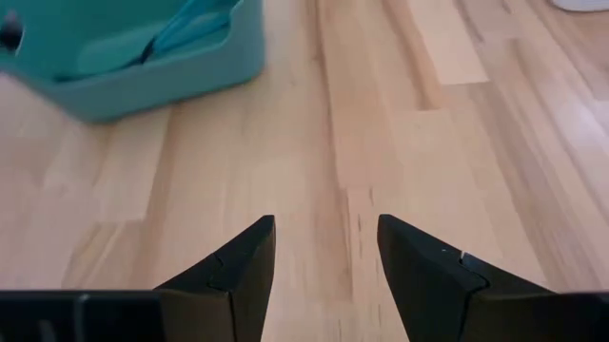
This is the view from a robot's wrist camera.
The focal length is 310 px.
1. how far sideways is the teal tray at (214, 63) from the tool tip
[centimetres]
7.8 centimeters to the left or so.
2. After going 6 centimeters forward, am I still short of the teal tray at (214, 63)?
yes
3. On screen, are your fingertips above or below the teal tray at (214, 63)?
In the photo, the fingertips are below the teal tray at (214, 63).
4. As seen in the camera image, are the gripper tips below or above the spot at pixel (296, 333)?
The gripper tips appear above the spot at pixel (296, 333) in the camera image.
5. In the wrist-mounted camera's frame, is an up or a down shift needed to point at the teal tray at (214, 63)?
Nudge it up.
